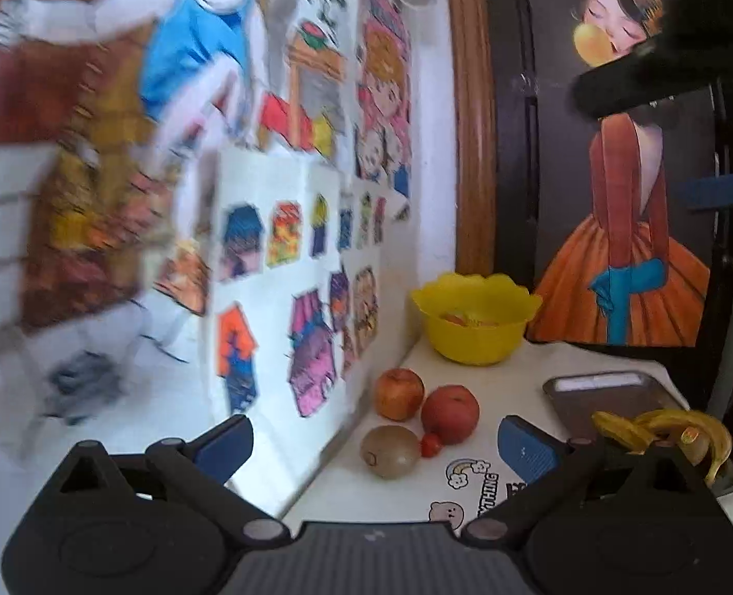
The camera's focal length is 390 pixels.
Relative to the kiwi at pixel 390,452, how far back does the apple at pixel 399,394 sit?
~0.098 m.
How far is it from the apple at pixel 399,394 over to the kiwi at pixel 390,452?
~0.105 m.
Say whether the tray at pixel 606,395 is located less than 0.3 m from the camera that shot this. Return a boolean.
False
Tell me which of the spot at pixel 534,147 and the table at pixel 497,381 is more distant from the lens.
The spot at pixel 534,147.
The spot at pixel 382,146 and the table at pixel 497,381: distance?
~0.385 m.
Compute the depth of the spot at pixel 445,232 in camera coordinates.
~0.735 m.
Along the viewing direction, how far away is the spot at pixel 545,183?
~0.848 m.
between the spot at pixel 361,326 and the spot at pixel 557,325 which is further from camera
The spot at pixel 557,325.
